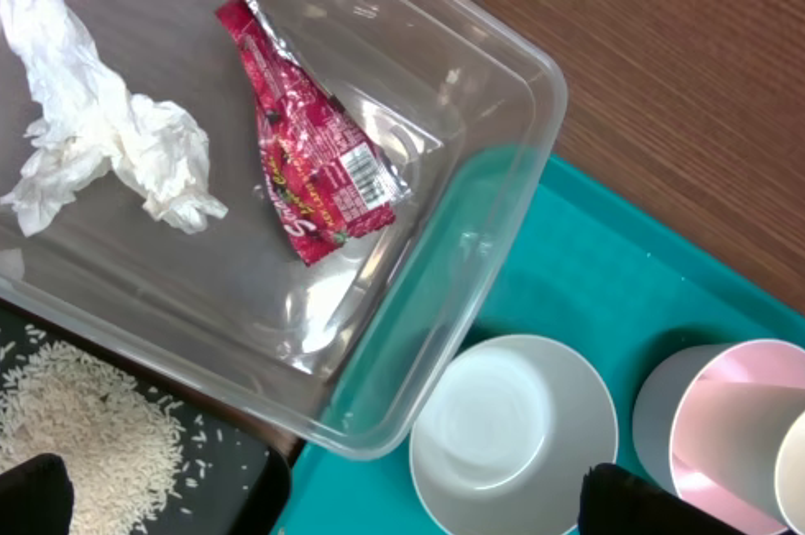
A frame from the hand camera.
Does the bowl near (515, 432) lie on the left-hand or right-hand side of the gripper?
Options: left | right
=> right
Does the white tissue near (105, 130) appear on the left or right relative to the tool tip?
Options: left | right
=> left
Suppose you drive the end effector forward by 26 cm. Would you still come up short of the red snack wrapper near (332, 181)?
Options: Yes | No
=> No
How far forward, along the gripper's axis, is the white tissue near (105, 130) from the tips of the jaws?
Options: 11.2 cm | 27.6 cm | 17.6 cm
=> 17.6 cm
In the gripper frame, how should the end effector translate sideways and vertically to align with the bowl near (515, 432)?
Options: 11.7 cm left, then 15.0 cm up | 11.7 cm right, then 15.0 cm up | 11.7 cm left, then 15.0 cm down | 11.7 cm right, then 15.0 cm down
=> 11.7 cm right, then 15.0 cm down
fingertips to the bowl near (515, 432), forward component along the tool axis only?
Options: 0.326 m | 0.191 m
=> 0.191 m
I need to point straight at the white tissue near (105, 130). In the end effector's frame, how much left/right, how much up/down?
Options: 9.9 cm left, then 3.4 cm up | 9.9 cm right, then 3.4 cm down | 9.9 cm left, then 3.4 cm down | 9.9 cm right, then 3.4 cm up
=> 9.9 cm left, then 3.4 cm up
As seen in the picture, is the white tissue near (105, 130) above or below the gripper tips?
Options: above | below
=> above
